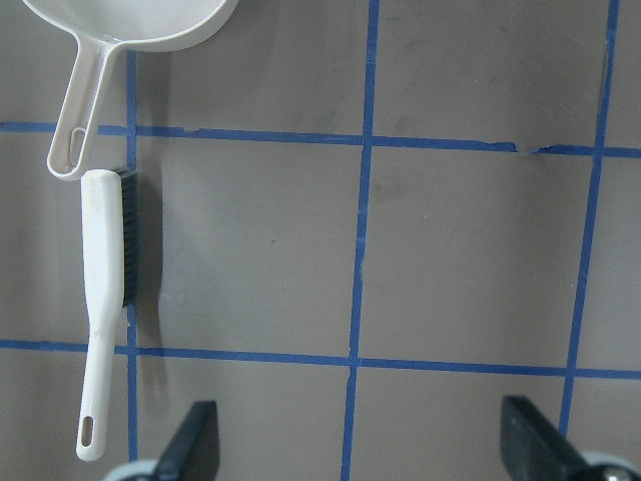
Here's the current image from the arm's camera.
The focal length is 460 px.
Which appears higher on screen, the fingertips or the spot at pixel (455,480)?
the fingertips
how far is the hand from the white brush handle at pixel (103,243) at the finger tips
approximately 36.2 cm
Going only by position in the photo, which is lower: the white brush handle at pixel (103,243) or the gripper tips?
the gripper tips
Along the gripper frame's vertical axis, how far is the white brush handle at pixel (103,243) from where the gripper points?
up by 3.0 cm
